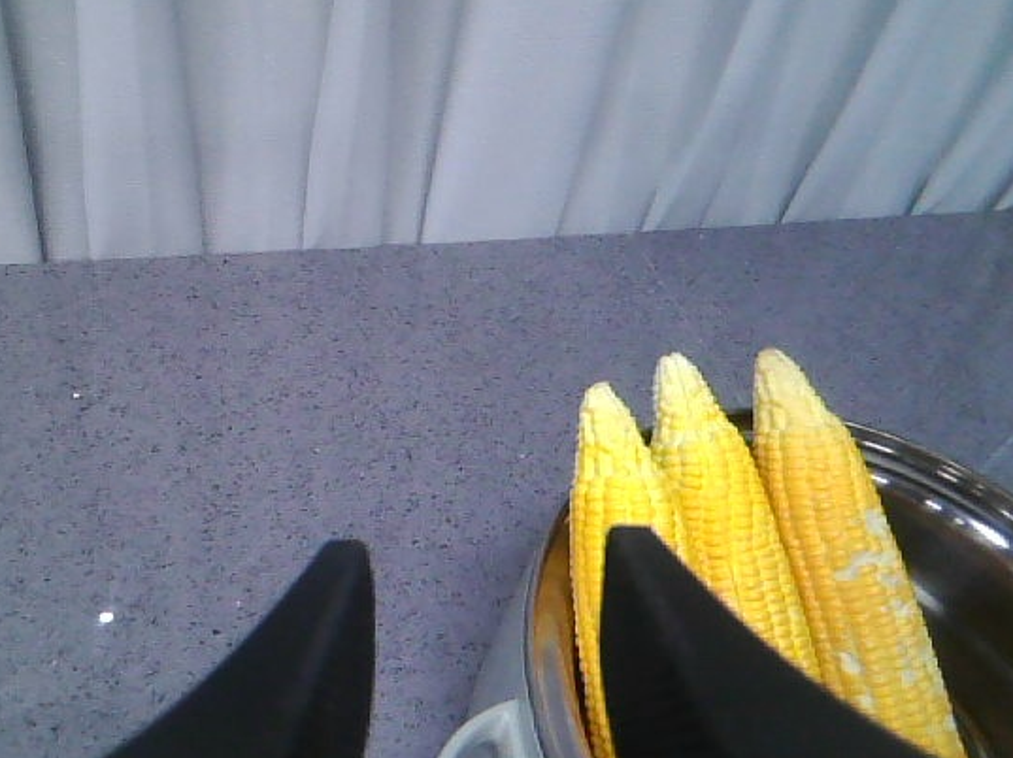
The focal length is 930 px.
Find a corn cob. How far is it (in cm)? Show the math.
Location: (878, 662)
Endpoints: (798, 580), (897, 550)
Size in pixels = √((897 - 798)² + (580 - 550)²) = 103 px
True size ≈ 3.8 cm
Distance from the camera = focal length × true size / size in pixels = 930 × 3.8 / 103 = 34.3 cm
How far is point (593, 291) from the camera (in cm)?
66.1
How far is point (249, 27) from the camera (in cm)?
53.4
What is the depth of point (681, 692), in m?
0.085
